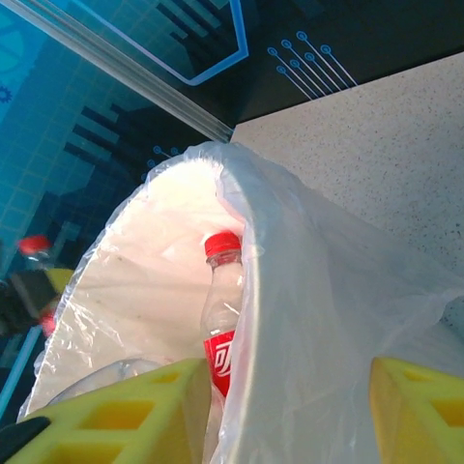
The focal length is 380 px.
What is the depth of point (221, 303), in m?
0.300
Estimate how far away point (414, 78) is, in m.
0.551
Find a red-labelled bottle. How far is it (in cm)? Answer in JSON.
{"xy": [222, 246], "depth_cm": 31.7}
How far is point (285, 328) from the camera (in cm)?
13.0
